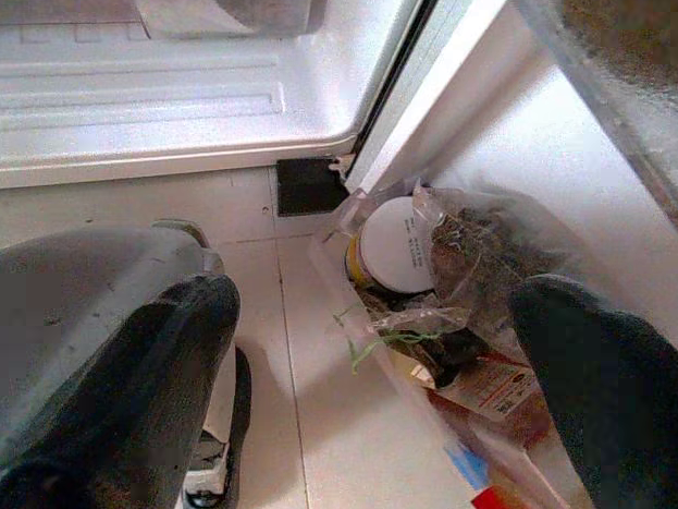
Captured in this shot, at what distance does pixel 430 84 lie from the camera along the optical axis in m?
0.254

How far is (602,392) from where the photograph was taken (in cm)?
7.5

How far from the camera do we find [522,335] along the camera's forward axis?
0.322ft

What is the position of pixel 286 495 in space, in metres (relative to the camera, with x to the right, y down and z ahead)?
(-0.062, 0.285, 0.517)

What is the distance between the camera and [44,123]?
0.446 metres

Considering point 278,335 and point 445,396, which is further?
point 278,335

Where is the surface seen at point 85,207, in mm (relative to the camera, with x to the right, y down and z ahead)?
(-303, -56, 521)

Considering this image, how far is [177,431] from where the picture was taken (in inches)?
2.85

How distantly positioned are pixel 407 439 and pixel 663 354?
0.534 m

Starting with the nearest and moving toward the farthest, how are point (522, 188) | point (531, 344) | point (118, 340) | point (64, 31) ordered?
1. point (118, 340)
2. point (531, 344)
3. point (522, 188)
4. point (64, 31)

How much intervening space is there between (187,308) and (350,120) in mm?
371

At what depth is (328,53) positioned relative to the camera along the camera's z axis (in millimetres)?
413

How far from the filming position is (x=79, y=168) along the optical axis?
1.519 ft

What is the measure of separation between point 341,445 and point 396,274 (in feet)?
0.956

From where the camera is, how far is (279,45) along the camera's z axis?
1.627ft

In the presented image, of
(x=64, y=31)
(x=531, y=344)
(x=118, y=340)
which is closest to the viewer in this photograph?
(x=118, y=340)

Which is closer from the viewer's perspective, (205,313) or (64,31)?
(205,313)

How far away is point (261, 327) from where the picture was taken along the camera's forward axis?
0.550m

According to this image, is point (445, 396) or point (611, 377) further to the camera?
point (445, 396)

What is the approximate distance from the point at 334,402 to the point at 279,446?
83mm

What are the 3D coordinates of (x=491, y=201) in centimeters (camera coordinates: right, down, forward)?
(11.4, -4.0, 32.8)

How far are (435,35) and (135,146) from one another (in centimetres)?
35.3

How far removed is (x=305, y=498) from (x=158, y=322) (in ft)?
1.732
